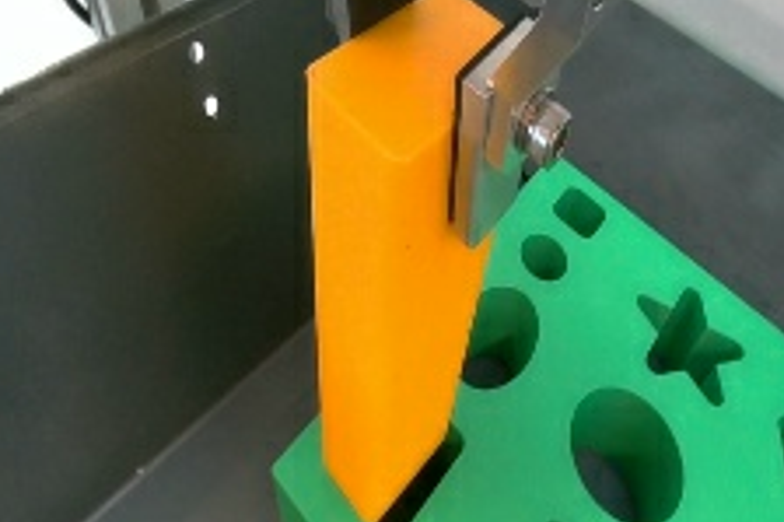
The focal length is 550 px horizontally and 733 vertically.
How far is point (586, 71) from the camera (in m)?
0.386
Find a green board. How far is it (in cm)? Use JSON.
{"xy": [638, 502], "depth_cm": 28.4}
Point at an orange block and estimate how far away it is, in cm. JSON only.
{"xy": [397, 289], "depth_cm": 13.5}
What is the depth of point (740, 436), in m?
0.261
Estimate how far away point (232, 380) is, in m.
0.304
